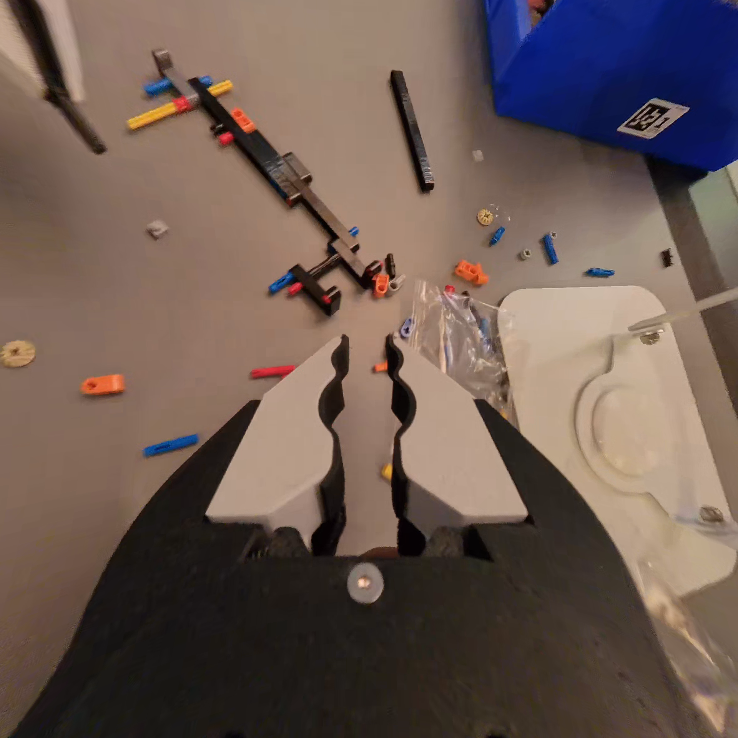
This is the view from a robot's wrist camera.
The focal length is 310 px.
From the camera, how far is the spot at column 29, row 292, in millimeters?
about 160 mm
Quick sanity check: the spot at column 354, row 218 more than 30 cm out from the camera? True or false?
false
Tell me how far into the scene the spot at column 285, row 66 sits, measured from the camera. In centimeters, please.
about 22.6 cm
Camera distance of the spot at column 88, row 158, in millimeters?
about 180 mm
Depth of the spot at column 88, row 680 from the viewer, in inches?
about 1.7 in
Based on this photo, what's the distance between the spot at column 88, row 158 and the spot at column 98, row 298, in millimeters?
about 87 mm
